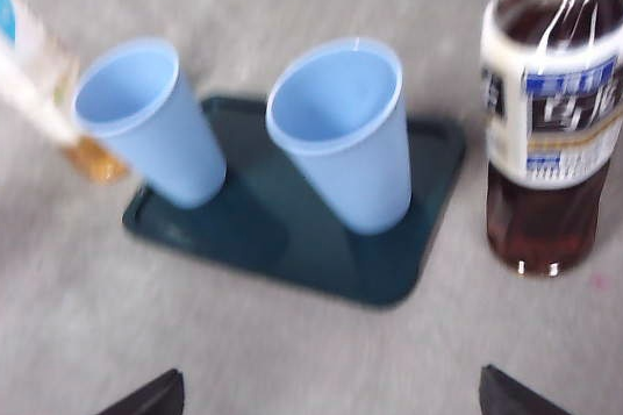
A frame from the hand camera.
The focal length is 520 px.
- If you nudge a selection box from the dark bottle located at <560, 40> to the blue cup located at <134, 100> on this image using arrow keys, do you press right or left?
= left
- If the arm slides the blue cup located at <134, 100> to the left in the image, does that move it toward or away from the dark bottle located at <560, 40>?
= away from
- Towing the dark bottle located at <560, 40> and the blue cup located at <134, 100> away from the lens together, is the dark bottle located at <560, 40> the trailing one?
= yes
- Were both items moved onto the same ray from the camera without changing their distances, which would be the occluded one, the blue cup located at <134, 100> or the dark bottle located at <560, 40>?
= the blue cup
